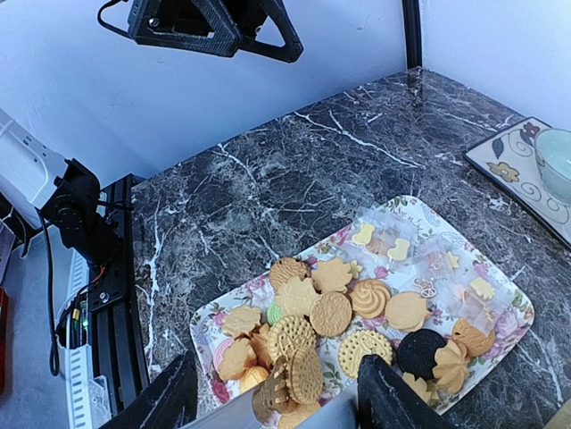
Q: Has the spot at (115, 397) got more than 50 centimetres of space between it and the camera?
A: nope
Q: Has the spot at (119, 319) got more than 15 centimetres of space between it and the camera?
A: yep
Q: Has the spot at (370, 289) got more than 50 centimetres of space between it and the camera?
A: nope
